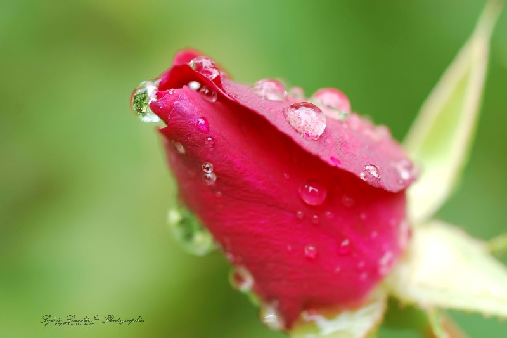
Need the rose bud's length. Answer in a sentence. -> In the real world, the longest dimension of the rose bud is about 0.02 meters.
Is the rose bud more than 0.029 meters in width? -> no
